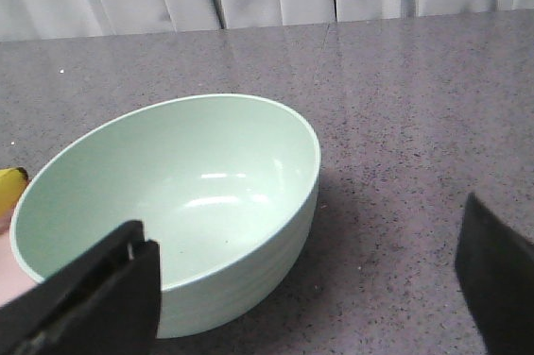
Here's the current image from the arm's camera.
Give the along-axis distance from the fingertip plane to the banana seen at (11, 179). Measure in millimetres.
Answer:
About 281 millimetres.
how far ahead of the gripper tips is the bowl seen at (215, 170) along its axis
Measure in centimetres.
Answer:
I'd say 27.0 centimetres.
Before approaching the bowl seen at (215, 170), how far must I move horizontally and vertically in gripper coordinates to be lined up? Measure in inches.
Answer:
Move 3.0 inches left and 4.4 inches down.
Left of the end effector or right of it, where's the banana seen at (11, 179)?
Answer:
Left, no doubt.
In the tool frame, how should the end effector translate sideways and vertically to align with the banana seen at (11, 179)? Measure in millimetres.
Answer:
Shift 263 millimetres left and 128 millimetres down.
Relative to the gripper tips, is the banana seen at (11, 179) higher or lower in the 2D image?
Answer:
The banana seen at (11, 179) is higher in the 2D image.
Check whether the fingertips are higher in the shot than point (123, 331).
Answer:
Yes.
